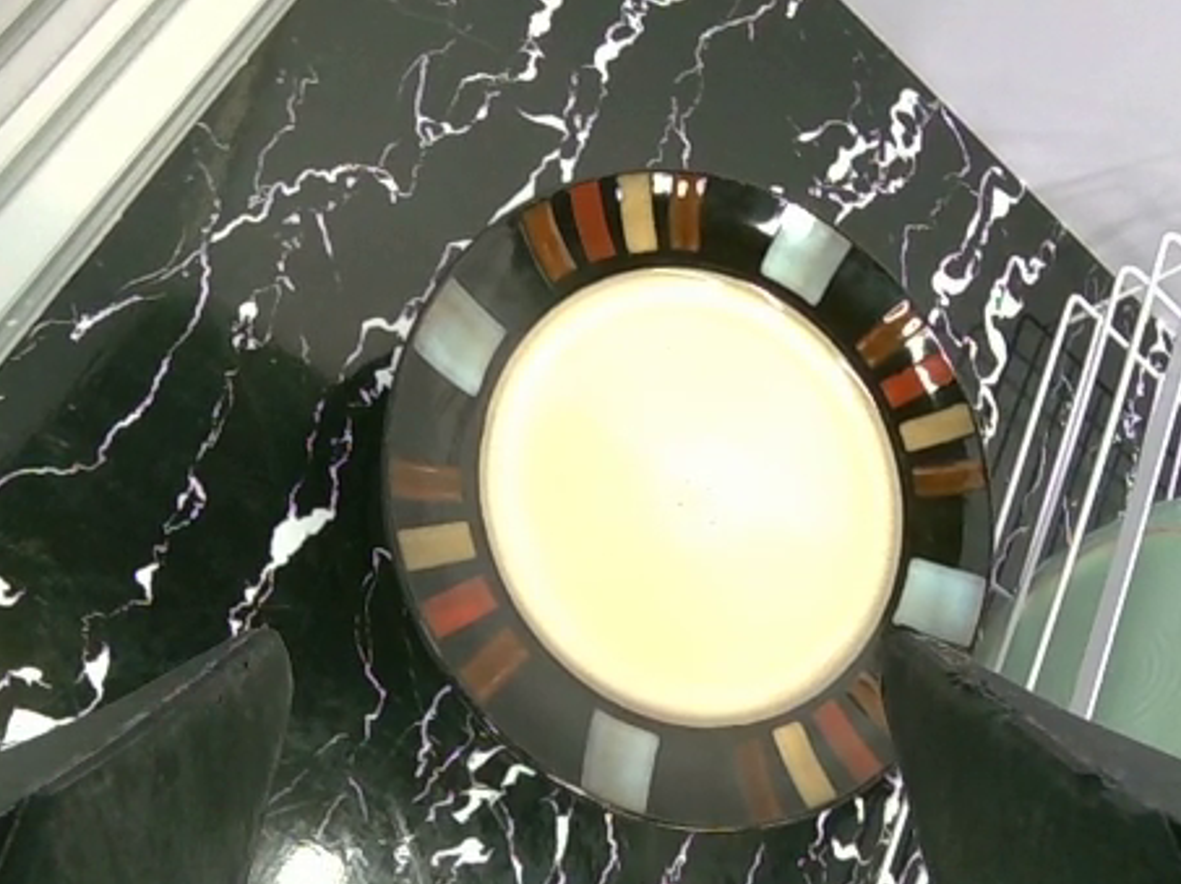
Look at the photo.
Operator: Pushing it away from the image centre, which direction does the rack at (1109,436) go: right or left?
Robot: Right.
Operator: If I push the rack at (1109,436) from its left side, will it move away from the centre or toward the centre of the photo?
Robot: Away from the centre.
